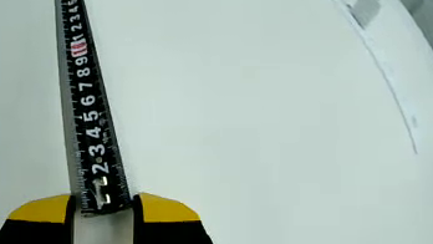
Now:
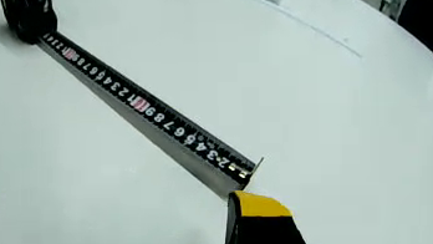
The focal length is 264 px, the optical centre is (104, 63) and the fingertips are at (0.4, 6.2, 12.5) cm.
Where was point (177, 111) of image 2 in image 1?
[104, 77]
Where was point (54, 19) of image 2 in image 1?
out of view
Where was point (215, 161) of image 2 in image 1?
[93, 160]
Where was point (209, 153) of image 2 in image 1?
[95, 146]
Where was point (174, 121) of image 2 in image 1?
[93, 85]
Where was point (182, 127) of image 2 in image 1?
[94, 97]
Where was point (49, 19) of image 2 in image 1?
out of view
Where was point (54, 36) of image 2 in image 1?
out of view
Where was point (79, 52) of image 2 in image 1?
out of view
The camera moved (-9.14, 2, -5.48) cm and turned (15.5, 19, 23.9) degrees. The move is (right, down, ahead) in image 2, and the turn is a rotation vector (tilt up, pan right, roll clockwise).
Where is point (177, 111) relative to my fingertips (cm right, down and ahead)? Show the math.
Match in image 1: (104, 77)
Lens distortion: small
With the camera's turn undone = (104, 77) rotated by (-15.5, -19, -23.9) degrees = (35, 171)
Disparity in x = 35 - 177 = -142 px
Pixels from centre = 35 - 104 = -69 px
Depth = (focal length * move right - pixels from centre * move ahead) / disparity = (264 * (-9.14) - (-69) * (-5.48)) / (-142) = (-2412.96 - 378.12) / (-142) = -2791.08 / (-142) = 19.7 cm
Right of the camera ≈ 5.6 cm
Down from the camera ≈ 3.7 cm
Offset = (right, down, depth) - fingertips = (5.6, 3.7, 19.7) - (0.4, 6.2, 12.5) = (5.2, -2.5, 7.2) cm
If I closed now, would that point be between the fingertips? no
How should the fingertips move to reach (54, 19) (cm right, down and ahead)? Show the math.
Match in image 1: out of view, so can't triangulate
Depth by eye ≈ 30.2 cm
Right of the camera ≈ -5.9 cm
Down from the camera ≈ -5.2 cm
Offset = (right, down, depth) - fingertips = (-5.9, -5.2, 30.2) - (0.4, 6.2, 12.5) = (-6.3, -11.4, 17.7) cm
If I closed now, would that point be between the fingertips? no
